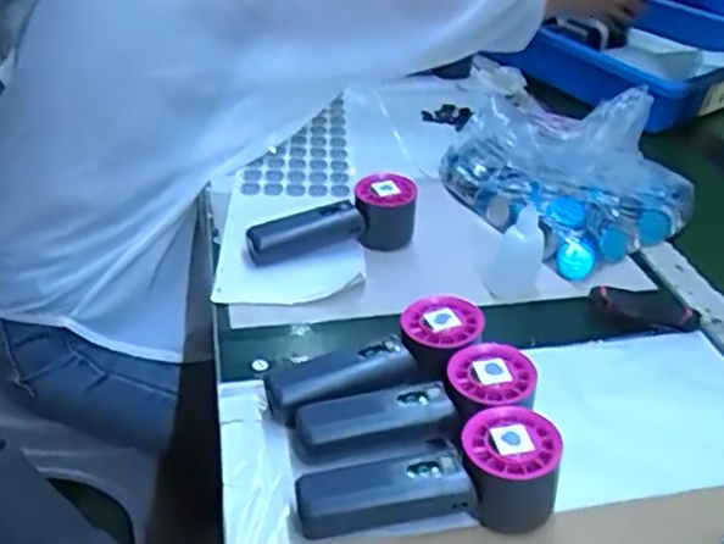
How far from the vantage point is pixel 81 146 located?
0.73 metres

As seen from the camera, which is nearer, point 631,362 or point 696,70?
point 631,362

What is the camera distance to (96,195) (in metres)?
0.73

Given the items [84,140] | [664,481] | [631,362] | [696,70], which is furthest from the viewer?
[696,70]

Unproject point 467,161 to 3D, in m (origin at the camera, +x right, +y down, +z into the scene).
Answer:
(0.112, -0.117, 0.779)

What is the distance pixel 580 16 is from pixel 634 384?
755mm

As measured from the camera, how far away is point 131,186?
74.2cm

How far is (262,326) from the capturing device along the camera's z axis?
1.903ft

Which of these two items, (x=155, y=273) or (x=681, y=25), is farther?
(x=681, y=25)

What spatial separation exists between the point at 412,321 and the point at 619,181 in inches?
13.01

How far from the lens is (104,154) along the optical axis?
733 mm

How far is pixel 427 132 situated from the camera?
35.49 inches

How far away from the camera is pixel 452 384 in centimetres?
47.3

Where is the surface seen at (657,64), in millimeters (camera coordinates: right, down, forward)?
(409, -287, 1014)

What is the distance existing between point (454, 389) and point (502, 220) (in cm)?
29.5

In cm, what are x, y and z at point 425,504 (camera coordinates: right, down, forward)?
(3.7, 13.6, 42.9)

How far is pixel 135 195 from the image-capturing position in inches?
29.34

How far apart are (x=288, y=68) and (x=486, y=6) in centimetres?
27.5

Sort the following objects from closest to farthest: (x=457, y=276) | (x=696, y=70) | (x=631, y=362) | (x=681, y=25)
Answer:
(x=631, y=362) → (x=457, y=276) → (x=696, y=70) → (x=681, y=25)

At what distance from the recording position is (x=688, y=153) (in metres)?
0.95

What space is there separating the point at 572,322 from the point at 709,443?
14.6 cm

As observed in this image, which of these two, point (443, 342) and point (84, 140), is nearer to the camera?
point (443, 342)

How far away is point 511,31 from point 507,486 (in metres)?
0.64
